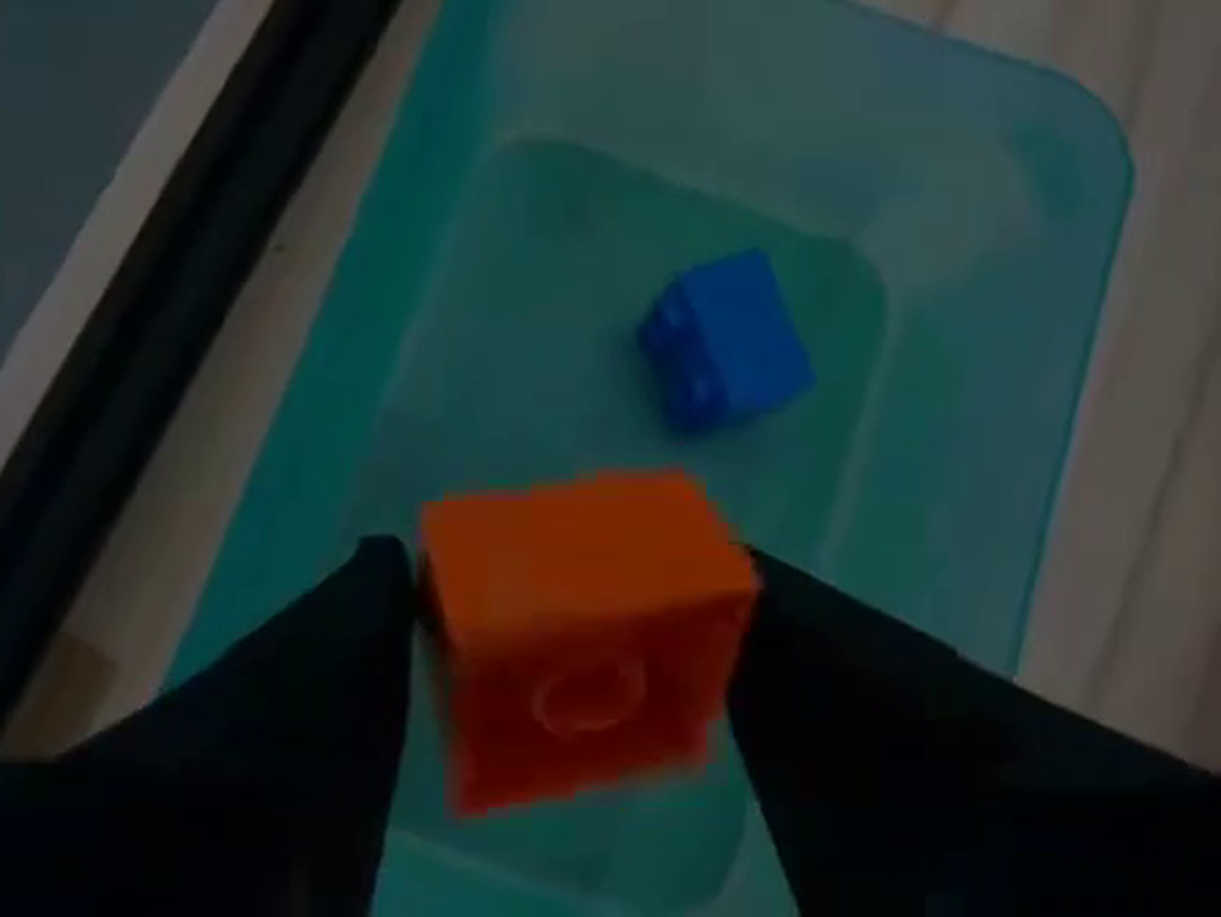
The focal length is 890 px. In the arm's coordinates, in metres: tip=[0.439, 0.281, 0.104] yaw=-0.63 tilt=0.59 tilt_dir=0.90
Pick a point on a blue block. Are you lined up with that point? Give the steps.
Blue block: at (726, 343)
Where the gripper would land: (575, 587)
Gap right in the image ≈ 0.038 m
Gap up in the image ≈ 0.052 m
Image right, in the arm's axes = (cos(yaw), sin(yaw)) = (cos(-0.63), sin(-0.63)) = (0.808, -0.589)
Image up, in the arm's axes = (-sin(yaw), cos(yaw)) = (0.589, 0.808)
Move = gap right · image right + gap up · image up = 0.038 · (0.808, -0.589) + 0.052 · (0.589, 0.808) = (0.061, 0.020) m
New position = tip + move = (0.439, 0.281) + (0.061, 0.020) = (0.500, 0.301) m
Distance to move = √(0.061² + 0.020²) = 0.064 m
Lined up (within 0.02 m)? 0.064 ≥ 0.02, so no
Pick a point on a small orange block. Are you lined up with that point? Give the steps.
Small orange block: at (587, 628)
Where the gripper would land: (575, 587)
Gap right in the image ≈ -0.002 m
Gap up in the image ≈ -0.005 m
Image right, in the arm's axes = (cos(yaw), sin(yaw)) = (cos(-0.63), sin(-0.63)) = (0.808, -0.589)
Image up, in the arm's axes = (-sin(yaw), cos(yaw)) = (0.589, 0.808)
Move = gap right · image right + gap up · image up = -0.002 · (0.808, -0.589) + (-0.005) · (0.589, 0.808) = (-0.005, -0.003) m
New position = tip + move = (0.439, 0.281) + (-0.005, -0.003) = (0.434, 0.278) m
Distance to move = √((-0.005)² + (-0.003)²) = 0.006 m
Lined up (within 0.02 m)? 0.006 < 0.02, so yes
